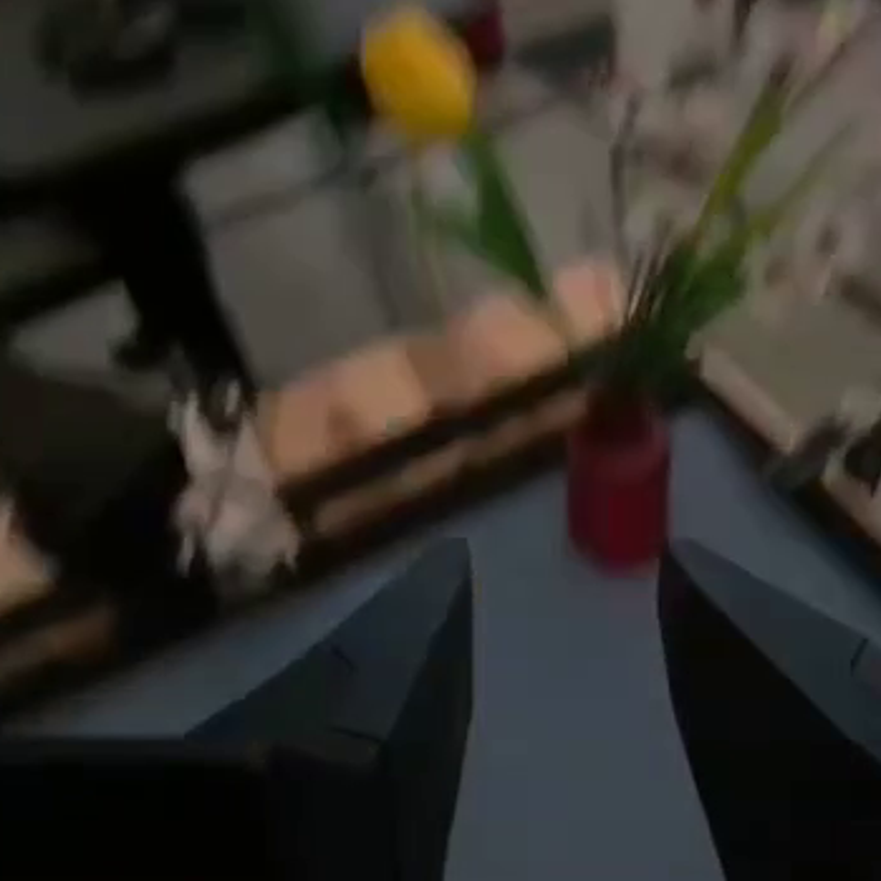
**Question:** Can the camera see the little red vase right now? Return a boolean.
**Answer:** true

